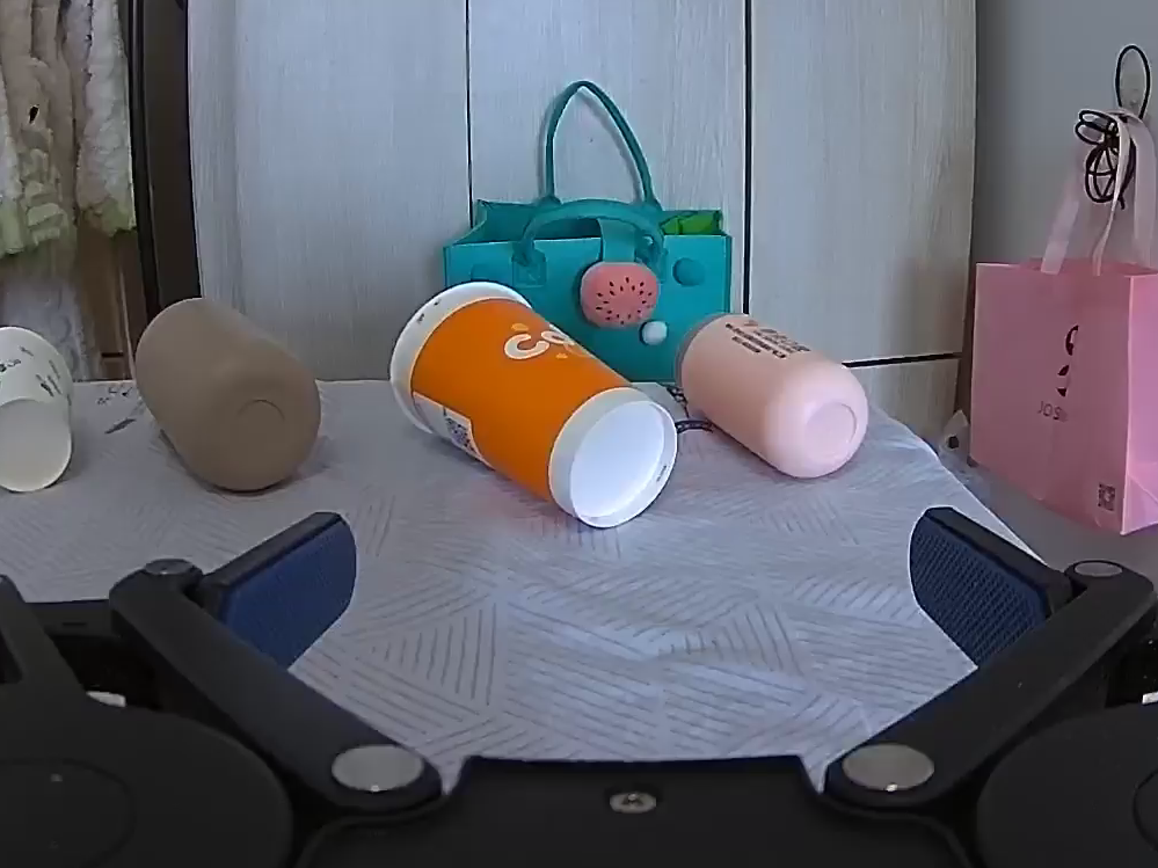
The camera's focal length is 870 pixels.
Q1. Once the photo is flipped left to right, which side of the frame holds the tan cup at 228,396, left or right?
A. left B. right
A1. B. right

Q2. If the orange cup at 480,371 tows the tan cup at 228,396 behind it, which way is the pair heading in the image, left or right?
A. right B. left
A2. A. right

